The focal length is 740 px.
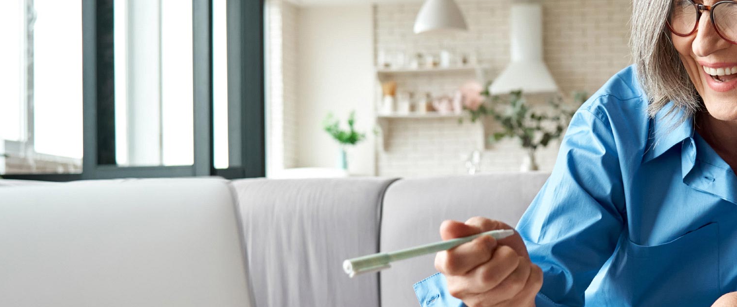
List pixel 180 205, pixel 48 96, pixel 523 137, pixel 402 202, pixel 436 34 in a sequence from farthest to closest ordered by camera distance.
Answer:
pixel 436 34
pixel 523 137
pixel 48 96
pixel 402 202
pixel 180 205

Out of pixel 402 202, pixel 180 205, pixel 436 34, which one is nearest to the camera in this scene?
pixel 180 205

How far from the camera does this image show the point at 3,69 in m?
3.22

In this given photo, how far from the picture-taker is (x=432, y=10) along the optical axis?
5349 millimetres

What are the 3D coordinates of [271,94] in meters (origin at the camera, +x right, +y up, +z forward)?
(-0.98, 0.60, 7.54)

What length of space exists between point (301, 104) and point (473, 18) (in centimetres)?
206

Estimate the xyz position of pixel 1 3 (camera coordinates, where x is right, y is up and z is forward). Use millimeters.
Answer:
(-1566, 640, 3204)

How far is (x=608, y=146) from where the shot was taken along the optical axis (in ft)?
3.23

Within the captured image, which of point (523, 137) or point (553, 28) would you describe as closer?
point (523, 137)

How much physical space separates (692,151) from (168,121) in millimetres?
3061

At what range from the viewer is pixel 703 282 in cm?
98

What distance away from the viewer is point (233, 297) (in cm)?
68

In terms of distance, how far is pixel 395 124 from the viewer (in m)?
8.02

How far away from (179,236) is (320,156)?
7.29 m

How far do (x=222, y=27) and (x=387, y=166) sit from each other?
436 centimetres

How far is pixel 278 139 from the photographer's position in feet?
24.6

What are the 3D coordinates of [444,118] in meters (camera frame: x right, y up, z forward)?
(0.81, 0.37, 7.87)

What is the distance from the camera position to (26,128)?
11.3 feet

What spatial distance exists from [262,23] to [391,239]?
1946 millimetres

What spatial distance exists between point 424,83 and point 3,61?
17.2 ft

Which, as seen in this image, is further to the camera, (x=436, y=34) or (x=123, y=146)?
(x=436, y=34)

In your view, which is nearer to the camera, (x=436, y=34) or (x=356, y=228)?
(x=356, y=228)

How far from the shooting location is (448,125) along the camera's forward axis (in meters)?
7.84
